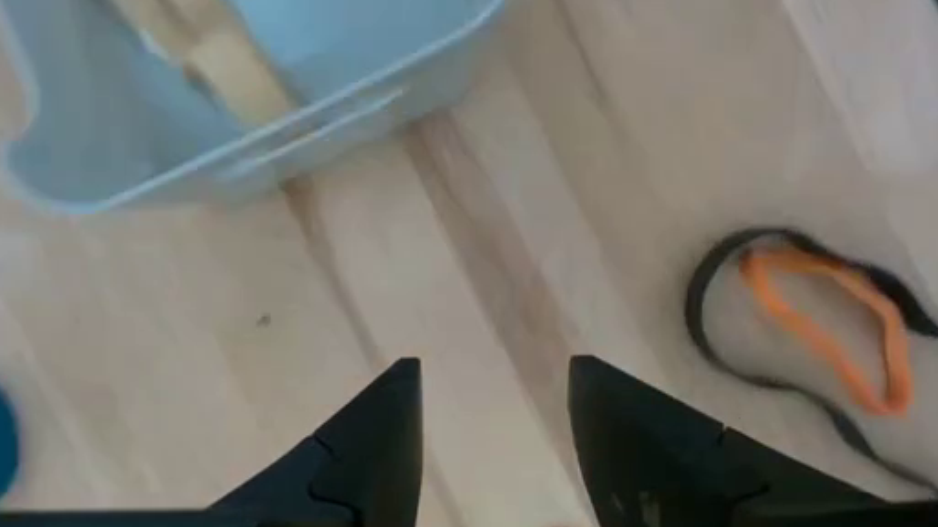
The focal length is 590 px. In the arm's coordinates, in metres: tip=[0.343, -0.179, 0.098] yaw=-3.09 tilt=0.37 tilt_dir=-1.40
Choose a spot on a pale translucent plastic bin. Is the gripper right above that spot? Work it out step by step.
Pale translucent plastic bin: pixel (368, 8)
Spot straight below the gripper: (479, 332)
Gap right in the image ≈ -0.038 m
Gap up in the image ≈ 0.114 m
Image right, in the arm's axes = (cos(yaw), sin(yaw)) = (cos(-3.09), sin(-3.09)) = (-0.999, -0.052)
Image up, in the arm's axes = (-sin(yaw), cos(yaw)) = (0.052, -0.999)
Move = gap right × image right + gap up × image up = -0.038 × (-0.999, -0.052) + 0.114 × (0.052, -0.999) = (0.044, -0.112) m
New position = tip + move = (0.343, -0.179) + (0.044, -0.112) = (0.387, -0.291) m
Distance to move = √(0.044² + (-0.112)²) = 0.120 m
Lined up (within 0.02 m)? 0.120 ≥ 0.02, so no
